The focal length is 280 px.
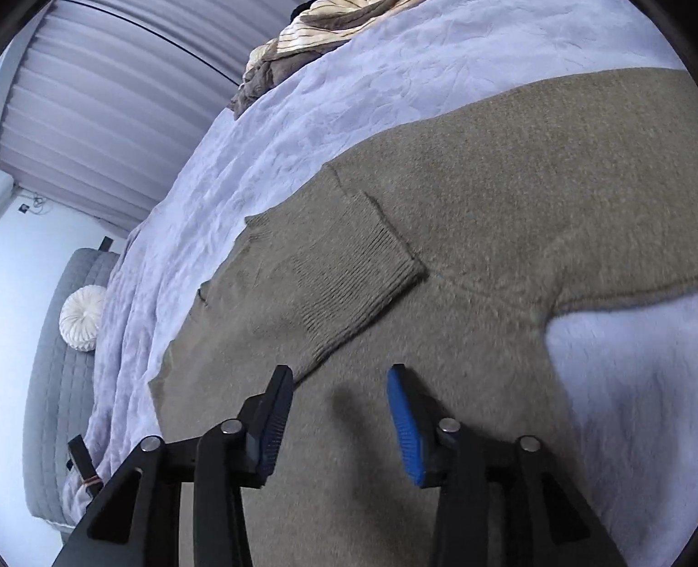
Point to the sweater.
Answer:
(505, 196)

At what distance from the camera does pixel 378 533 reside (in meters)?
0.083

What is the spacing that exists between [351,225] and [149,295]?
2.433 feet

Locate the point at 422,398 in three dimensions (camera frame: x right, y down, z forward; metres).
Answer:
(0.025, 0.039, 0.087)

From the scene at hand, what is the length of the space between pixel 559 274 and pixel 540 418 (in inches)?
2.14

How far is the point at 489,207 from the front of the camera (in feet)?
0.375

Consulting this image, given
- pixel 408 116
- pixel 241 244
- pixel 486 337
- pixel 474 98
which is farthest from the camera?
pixel 241 244

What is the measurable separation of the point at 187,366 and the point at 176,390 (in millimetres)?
44

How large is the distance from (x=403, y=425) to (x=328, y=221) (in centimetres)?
14.7

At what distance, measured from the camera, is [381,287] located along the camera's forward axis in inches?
5.41

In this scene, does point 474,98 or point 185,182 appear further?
point 185,182

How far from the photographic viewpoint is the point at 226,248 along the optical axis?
0.323m

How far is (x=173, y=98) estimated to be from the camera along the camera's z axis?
114.9cm

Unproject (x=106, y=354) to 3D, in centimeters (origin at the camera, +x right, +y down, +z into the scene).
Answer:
(-91.3, 24.9, 73.3)

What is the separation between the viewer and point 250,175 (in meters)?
0.330

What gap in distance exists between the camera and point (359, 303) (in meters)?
0.143

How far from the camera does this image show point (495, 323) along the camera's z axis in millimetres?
98

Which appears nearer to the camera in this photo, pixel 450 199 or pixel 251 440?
pixel 251 440
